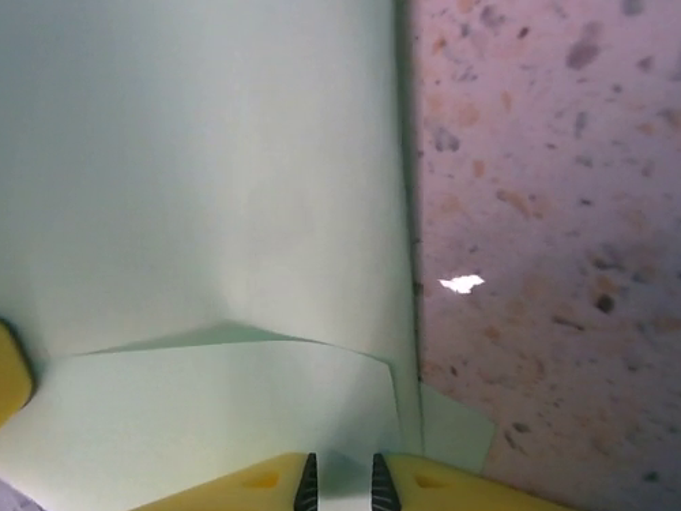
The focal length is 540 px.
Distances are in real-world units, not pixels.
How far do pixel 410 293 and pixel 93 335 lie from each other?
7.5cm

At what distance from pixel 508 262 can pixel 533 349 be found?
12mm

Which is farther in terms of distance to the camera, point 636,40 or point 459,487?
point 459,487

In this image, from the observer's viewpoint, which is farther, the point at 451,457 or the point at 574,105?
the point at 451,457

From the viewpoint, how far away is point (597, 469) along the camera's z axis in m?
0.066

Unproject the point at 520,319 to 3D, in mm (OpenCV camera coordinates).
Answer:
(23, 8, 68)

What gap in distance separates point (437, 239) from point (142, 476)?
9.3cm

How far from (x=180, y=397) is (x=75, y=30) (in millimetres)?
69

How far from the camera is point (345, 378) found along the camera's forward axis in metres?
0.085

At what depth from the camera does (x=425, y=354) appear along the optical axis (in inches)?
3.14

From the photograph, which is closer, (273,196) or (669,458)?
(669,458)

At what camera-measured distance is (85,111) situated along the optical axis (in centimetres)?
9.2

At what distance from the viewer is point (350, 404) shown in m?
0.086

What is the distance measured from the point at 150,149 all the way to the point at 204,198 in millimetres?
13

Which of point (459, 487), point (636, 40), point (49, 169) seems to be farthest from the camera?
point (49, 169)

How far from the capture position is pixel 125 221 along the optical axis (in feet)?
0.319

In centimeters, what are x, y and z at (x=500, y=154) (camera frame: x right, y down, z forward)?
(1.9, -1.2, 6.4)

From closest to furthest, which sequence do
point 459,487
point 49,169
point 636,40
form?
point 636,40, point 459,487, point 49,169

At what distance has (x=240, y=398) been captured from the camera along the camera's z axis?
0.322 ft

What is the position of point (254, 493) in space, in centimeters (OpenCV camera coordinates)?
(-1.2, 3.3, 7.1)

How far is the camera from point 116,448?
123mm

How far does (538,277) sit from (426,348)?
0.85 inches

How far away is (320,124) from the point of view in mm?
74
